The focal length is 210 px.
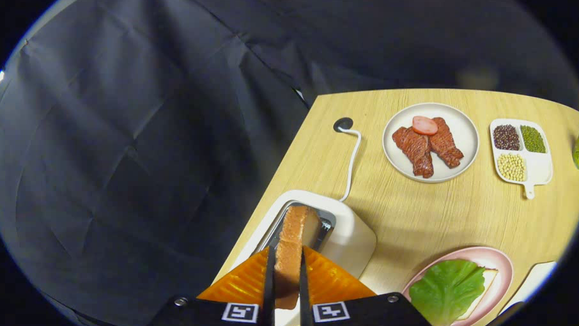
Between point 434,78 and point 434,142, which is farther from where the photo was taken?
point 434,78

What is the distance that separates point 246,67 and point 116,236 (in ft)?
3.20

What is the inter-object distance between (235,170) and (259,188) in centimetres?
17.2

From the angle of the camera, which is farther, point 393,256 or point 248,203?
point 248,203

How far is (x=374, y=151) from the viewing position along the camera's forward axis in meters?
0.44

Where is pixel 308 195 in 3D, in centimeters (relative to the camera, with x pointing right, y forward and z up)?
(2.5, 26.3, -4.8)

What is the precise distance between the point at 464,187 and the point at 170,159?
911 millimetres

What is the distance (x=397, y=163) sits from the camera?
38.2 cm

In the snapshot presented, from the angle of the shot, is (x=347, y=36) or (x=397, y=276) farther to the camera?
(x=347, y=36)

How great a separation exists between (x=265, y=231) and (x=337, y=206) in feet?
0.37

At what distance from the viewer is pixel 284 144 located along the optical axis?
105.6 cm

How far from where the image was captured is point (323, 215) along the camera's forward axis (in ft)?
0.74

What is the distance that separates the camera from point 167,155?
28.52 inches

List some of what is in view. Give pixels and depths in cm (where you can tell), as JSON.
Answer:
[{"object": "greens", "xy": [446, 291]}, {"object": "slice", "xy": [294, 245], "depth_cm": 12.5}, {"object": "toaster", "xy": [348, 235], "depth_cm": 19.9}, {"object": "bread", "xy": [484, 293]}, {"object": "table", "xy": [422, 213], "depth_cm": 30.5}, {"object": "pink plate", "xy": [501, 264]}]

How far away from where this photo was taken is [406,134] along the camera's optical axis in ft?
1.28

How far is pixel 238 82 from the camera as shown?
83.2cm

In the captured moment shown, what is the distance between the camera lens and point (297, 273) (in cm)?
10.5

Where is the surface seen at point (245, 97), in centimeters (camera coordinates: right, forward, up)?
(-19.5, 87.3, 33.2)
